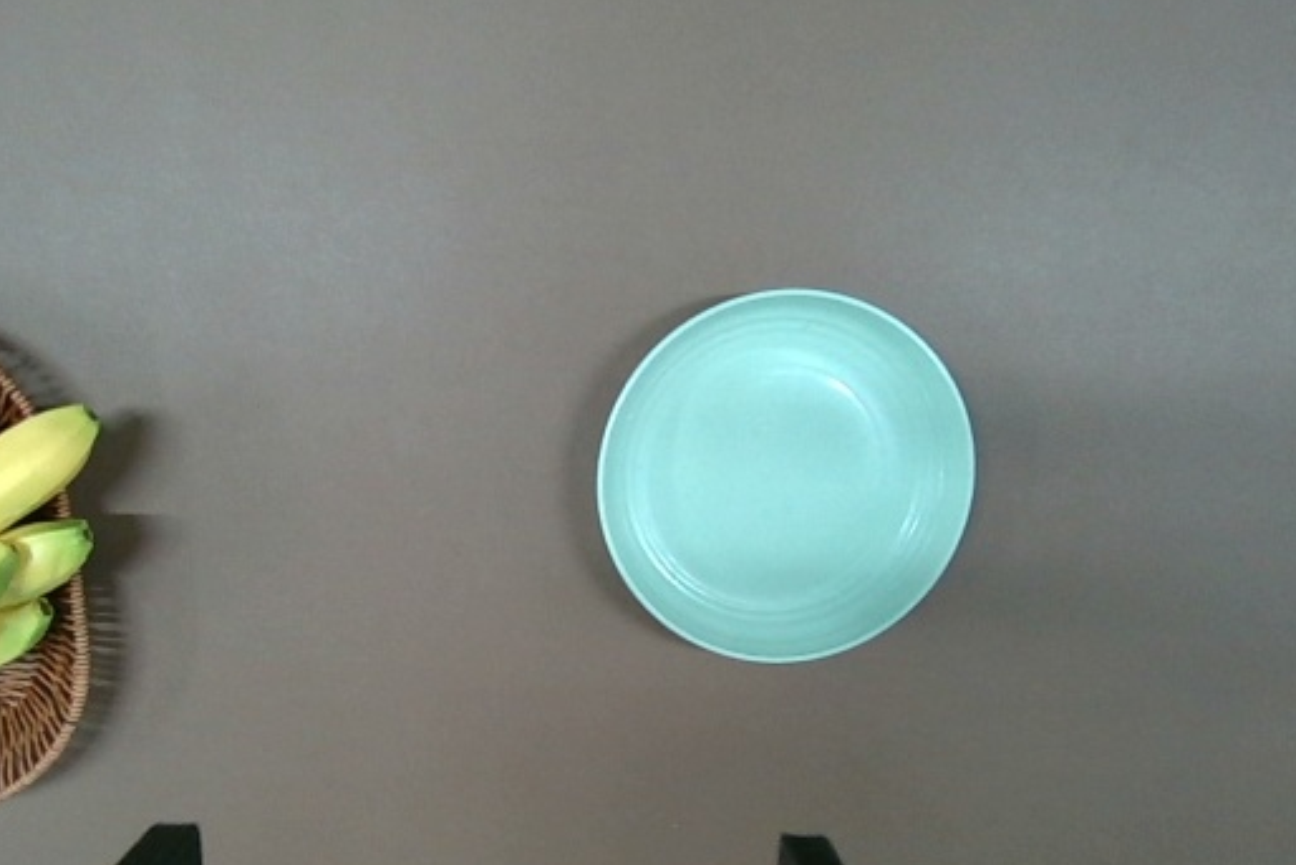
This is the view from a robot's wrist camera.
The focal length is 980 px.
<question>I'm about to grab the mint-green plate near column 787, row 452. How wide is it?</question>
<answer>around 8 in</answer>
<question>Where along the depth axis is the mint-green plate near column 787, row 452, counting from the camera?</question>
<answer>around 21 in</answer>
